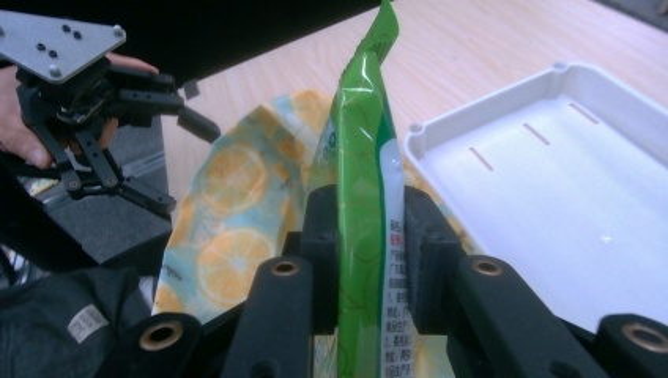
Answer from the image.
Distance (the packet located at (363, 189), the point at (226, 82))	480 millimeters
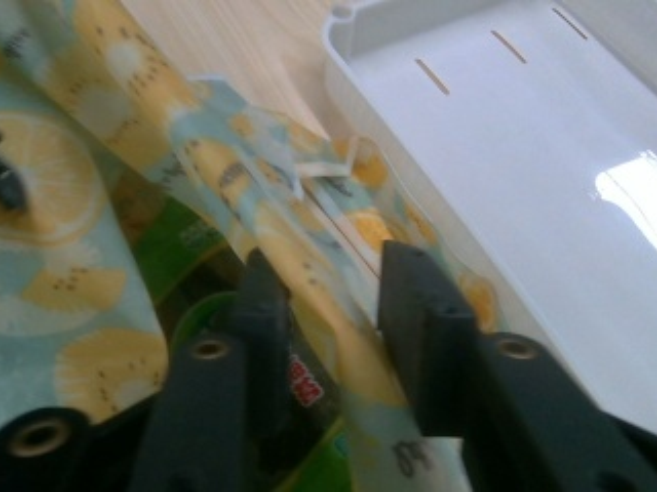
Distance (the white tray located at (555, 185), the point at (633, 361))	100 millimeters
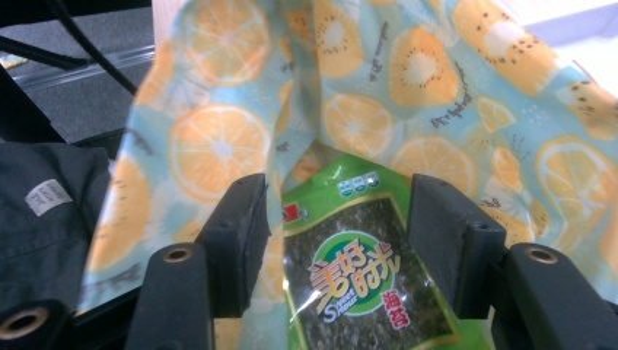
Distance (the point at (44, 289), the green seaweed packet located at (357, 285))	253 millimeters
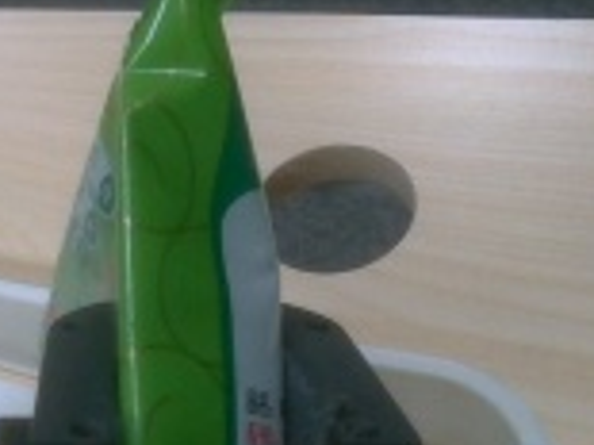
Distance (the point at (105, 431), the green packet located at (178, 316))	14 millimeters
